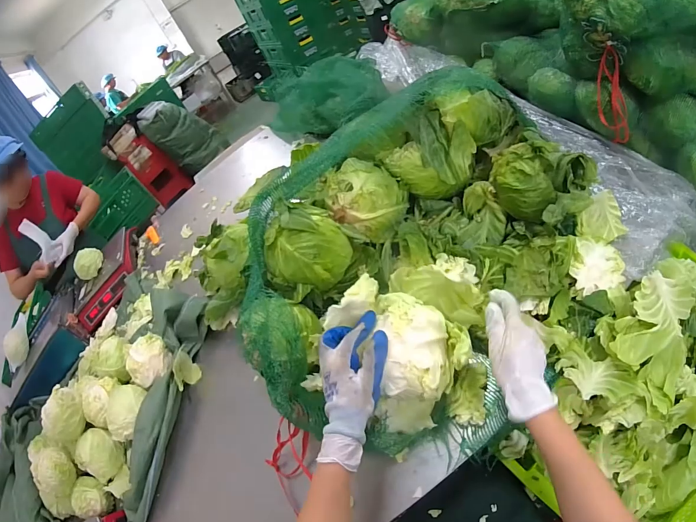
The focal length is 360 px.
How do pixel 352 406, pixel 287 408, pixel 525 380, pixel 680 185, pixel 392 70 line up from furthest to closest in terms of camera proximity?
1. pixel 392 70
2. pixel 680 185
3. pixel 287 408
4. pixel 352 406
5. pixel 525 380

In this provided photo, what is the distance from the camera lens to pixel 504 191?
563mm

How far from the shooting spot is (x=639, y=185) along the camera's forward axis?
1.798 ft

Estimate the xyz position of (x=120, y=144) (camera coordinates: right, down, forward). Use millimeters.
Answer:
(-1878, -1015, 2451)

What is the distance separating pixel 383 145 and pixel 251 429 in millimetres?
667

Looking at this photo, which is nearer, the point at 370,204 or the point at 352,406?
the point at 352,406

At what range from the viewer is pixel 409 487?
0.437m

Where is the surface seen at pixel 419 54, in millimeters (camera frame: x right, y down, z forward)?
(225, -760, 1148)

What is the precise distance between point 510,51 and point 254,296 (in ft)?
2.775

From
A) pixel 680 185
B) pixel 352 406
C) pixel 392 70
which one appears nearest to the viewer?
pixel 352 406

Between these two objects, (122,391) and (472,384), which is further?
(122,391)

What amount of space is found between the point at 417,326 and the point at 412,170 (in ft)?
1.070

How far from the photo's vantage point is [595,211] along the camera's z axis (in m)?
0.545

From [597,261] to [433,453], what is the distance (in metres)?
0.412

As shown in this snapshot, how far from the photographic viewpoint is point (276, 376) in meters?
0.460

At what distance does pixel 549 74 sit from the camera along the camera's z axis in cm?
71.3

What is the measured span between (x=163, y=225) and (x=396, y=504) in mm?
1182

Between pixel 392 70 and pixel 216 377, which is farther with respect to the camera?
pixel 392 70

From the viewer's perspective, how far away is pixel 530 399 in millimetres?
337

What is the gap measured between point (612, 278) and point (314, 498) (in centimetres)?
55.0

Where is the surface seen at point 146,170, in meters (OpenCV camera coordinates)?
(-1.720, -0.817, 2.681)

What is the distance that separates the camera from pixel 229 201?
1.091m

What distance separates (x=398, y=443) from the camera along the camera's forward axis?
17.84 inches
